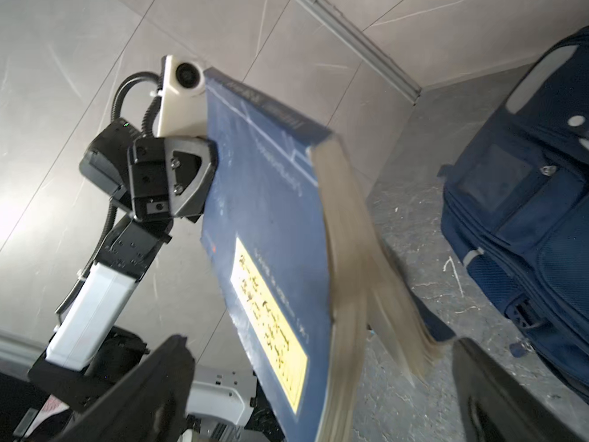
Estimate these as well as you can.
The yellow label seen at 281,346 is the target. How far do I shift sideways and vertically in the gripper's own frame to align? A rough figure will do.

It's 2 centimeters left and 3 centimeters down in the gripper's frame.

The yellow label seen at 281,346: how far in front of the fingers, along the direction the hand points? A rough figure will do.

That'd be 2 centimeters.

